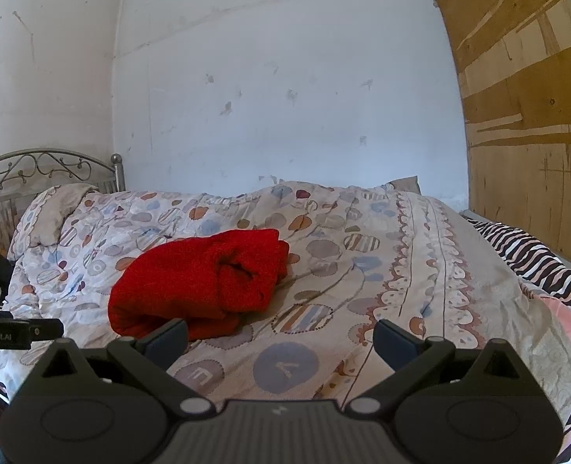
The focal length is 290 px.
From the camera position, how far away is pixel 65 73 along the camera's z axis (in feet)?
4.296

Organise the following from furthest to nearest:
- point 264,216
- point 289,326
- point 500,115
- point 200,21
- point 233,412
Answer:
point 200,21 → point 500,115 → point 264,216 → point 289,326 → point 233,412

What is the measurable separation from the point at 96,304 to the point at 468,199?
5.719 feet

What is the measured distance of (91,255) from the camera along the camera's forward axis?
2.135 ft

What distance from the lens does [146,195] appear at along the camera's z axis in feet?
3.193

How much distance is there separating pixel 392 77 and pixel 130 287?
163.8 cm

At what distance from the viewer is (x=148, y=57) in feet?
5.500

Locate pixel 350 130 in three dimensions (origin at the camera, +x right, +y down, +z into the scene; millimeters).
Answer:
(362, -567, 1516)

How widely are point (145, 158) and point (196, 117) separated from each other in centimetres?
49.7

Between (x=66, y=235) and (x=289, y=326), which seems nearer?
(x=289, y=326)

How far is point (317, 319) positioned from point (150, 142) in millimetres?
1921

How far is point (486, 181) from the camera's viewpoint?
3.783 feet

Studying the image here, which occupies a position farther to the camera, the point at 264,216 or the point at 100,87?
the point at 100,87

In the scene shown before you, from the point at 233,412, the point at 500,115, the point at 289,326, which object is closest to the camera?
the point at 233,412

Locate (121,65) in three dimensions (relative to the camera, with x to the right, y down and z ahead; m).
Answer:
(-1.278, -1.346, 1.735)

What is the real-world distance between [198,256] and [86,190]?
979 mm

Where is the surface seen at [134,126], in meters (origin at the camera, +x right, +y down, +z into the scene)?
(-1.093, -0.790, 1.816)

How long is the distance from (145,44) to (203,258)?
2.158 metres

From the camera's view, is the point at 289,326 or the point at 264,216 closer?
the point at 289,326

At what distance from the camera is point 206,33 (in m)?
1.558

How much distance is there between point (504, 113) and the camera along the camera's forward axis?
86.6cm

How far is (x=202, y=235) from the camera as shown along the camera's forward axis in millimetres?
749

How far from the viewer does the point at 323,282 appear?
0.453 meters
